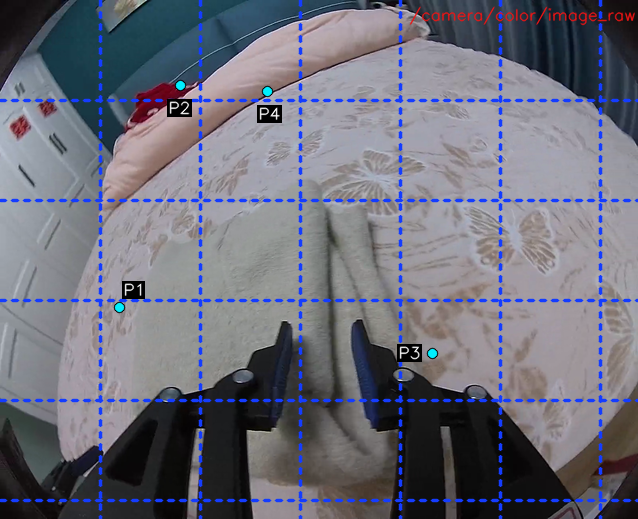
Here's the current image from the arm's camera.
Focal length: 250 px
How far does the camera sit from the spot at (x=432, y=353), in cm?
About 16.3cm from the camera.
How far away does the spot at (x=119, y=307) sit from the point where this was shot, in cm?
The spot at (x=119, y=307) sits about 37.1cm away.
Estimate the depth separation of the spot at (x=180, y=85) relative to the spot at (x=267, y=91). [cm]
14.7cm farther.
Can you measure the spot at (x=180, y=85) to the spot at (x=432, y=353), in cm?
~152.5cm
